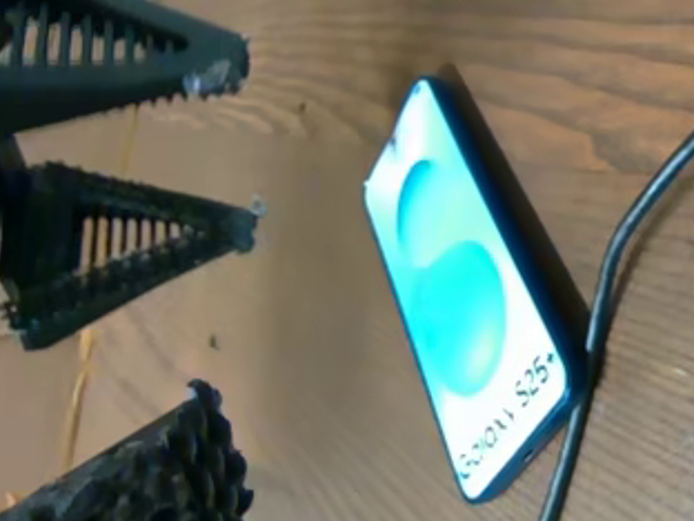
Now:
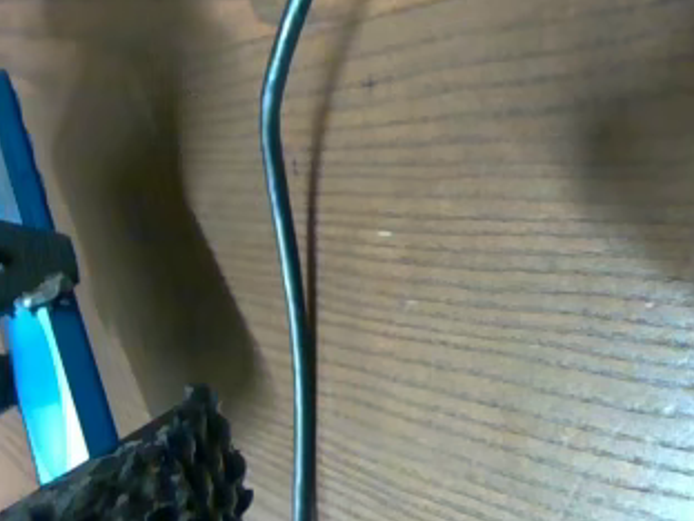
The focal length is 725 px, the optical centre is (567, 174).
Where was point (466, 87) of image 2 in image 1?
out of view
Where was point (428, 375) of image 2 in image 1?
[693, 508]
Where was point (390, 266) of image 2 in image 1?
[677, 401]
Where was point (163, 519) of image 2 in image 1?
on the gripper
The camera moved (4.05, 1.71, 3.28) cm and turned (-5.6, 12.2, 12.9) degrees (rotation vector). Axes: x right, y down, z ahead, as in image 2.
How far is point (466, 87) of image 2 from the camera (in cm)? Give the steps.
Match in image 1: out of view, so can't triangulate
Depth: about 15.4 cm
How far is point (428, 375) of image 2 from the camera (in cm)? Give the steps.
Match in image 1: (693, 508)
Lens distortion: small
With the camera's turn undone = (693, 508) rotated by (5.6, -12.2, -12.9) degrees = (596, 402)
Parallax in x = 596 - 428 = 168 px
Pixels from centre = 596 - 567 = 29 px
Depth = (focal length * move right - pixels from centre * move ahead) / parallax = (725 * 4.05 - 29 * 3.28) / 168 = (2936.25 - 95.12) / 168 = 2841.13 / 168 = 16.9 cm
